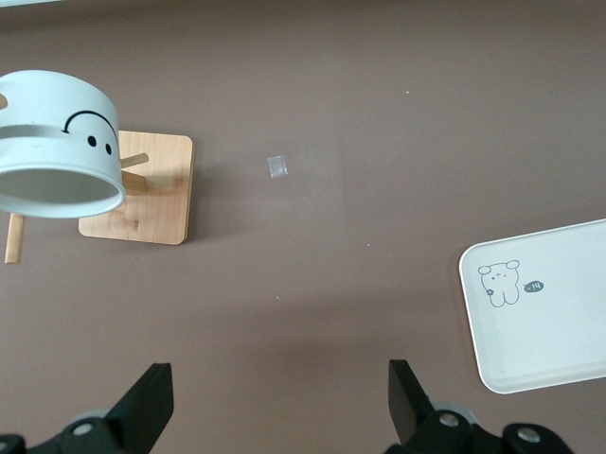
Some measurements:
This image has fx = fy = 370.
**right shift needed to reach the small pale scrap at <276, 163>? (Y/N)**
N

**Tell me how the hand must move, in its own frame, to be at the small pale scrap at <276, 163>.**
3.3 cm left, 12.8 cm up and 38.7 cm forward

